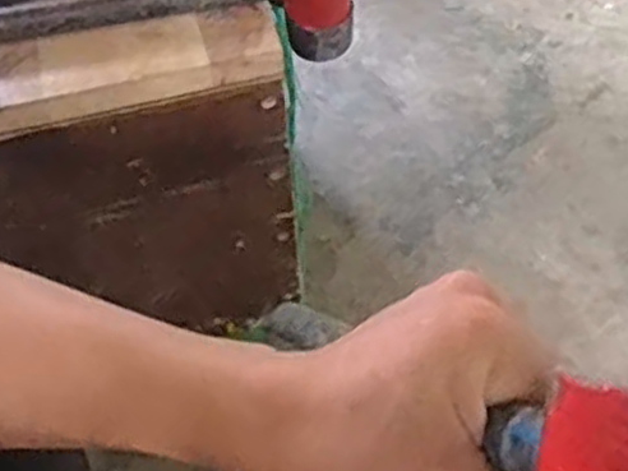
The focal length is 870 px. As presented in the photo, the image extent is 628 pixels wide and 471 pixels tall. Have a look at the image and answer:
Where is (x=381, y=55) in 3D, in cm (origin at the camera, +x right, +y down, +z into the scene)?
(8.0, -21.5, 102.2)

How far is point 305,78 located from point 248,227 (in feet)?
1.292

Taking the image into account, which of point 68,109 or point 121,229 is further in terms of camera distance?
point 121,229

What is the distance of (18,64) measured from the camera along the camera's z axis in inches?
21.25

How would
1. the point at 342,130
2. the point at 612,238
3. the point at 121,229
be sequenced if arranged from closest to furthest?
the point at 121,229
the point at 612,238
the point at 342,130

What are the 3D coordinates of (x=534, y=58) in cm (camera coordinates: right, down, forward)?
(25.7, -20.8, 100.6)

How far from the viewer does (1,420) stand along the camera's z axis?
0.288 metres

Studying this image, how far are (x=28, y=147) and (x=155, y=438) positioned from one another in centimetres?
31.2

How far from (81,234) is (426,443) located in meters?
0.415

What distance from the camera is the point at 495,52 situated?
1.012 meters

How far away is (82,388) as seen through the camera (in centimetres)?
28.5

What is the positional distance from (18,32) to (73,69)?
0.158 feet

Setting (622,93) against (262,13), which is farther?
(622,93)

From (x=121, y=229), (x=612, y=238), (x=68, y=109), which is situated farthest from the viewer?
(x=612, y=238)

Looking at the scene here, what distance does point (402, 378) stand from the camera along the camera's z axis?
0.261 meters

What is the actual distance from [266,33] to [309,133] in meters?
0.395

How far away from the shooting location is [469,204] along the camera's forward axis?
871 mm

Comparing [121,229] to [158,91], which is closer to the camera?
[158,91]

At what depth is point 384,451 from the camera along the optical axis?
26.1cm

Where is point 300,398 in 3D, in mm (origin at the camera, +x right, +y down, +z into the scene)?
(-4, 49, 275)

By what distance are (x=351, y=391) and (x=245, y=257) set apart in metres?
0.414

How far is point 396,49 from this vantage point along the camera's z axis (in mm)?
1030

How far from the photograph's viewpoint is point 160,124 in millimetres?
555
